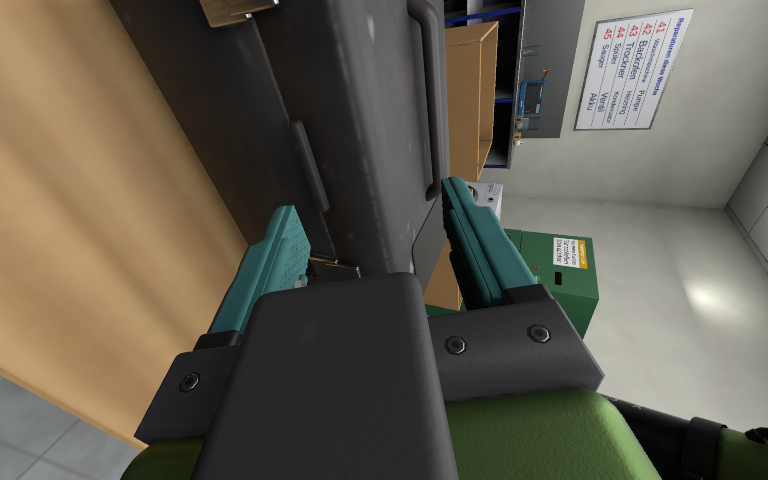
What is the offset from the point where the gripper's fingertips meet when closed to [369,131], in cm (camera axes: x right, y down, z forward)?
(-0.3, -5.6, 3.7)

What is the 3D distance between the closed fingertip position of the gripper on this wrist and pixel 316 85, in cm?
8.8

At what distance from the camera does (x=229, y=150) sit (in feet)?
0.816

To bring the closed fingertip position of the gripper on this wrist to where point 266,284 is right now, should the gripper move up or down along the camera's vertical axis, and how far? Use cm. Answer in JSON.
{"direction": "down", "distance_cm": 2.8}

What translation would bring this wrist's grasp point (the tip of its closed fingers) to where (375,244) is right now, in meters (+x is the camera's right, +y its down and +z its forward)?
(0.000, 0.016, 0.091)

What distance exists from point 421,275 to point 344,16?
0.236 m

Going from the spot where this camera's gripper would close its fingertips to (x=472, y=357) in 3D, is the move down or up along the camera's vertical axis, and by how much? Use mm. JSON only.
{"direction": "down", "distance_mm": 37}

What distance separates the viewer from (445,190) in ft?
0.454

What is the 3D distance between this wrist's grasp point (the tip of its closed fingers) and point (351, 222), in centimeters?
8.7

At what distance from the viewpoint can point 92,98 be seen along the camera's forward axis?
207 mm

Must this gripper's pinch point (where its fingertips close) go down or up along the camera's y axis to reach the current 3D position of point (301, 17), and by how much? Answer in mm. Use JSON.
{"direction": "up", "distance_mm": 103}

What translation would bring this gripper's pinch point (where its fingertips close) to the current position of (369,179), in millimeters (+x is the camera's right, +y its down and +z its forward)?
(-4, -29, 55)

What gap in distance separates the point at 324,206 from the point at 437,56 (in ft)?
0.467

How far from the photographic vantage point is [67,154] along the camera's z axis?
0.199m

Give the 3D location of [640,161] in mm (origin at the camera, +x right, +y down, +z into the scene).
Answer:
(2614, -800, 3143)

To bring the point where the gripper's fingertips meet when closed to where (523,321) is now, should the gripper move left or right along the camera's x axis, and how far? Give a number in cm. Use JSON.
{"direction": "right", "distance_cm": 3.7}

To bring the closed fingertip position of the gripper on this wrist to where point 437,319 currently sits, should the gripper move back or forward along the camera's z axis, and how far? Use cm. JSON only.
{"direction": "back", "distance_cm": 8.5}

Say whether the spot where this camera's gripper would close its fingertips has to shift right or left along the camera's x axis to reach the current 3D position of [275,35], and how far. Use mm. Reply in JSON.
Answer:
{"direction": "left", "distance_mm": 54}

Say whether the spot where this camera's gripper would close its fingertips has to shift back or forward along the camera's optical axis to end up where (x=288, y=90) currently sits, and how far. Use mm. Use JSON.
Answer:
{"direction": "forward", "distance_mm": 31}

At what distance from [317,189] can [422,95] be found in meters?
0.128
